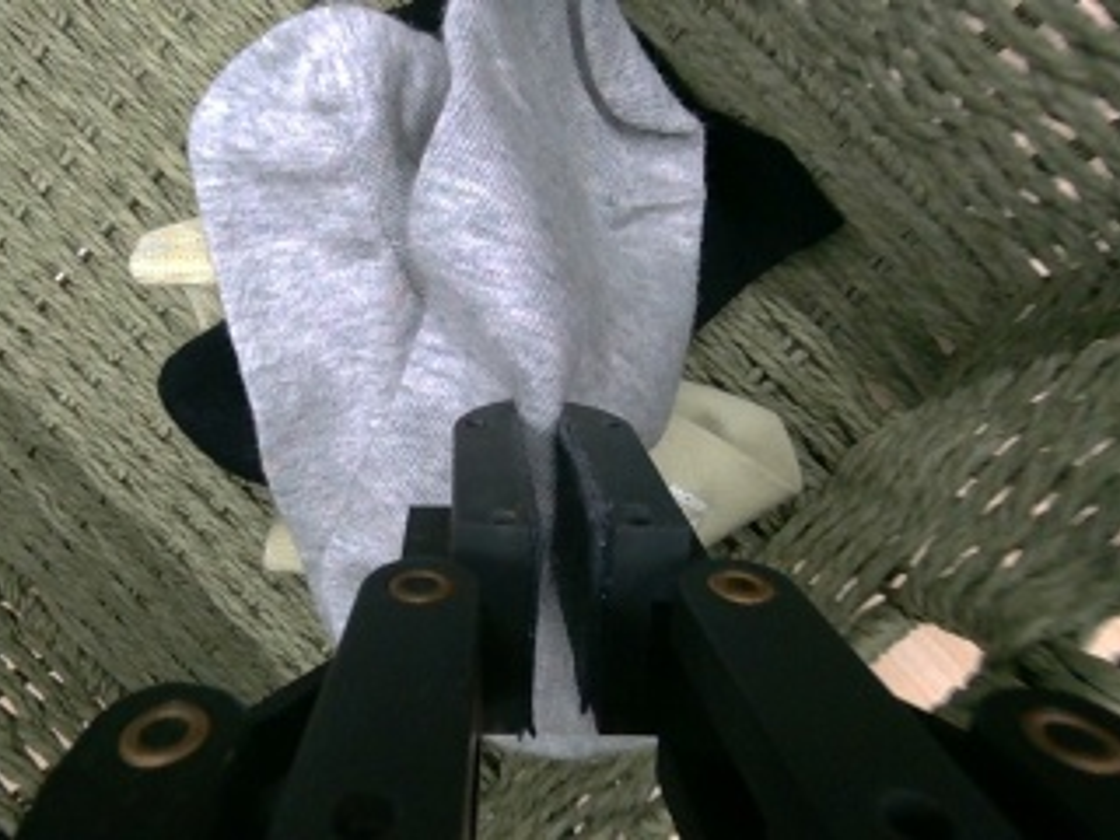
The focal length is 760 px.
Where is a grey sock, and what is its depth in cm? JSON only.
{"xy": [428, 246], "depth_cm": 11.8}
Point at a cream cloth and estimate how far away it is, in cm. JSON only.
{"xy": [726, 449], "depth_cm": 18.2}
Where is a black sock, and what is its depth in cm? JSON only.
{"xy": [757, 194], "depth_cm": 18.3}
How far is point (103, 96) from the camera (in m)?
0.209
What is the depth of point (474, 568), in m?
0.079
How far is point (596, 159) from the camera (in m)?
0.156
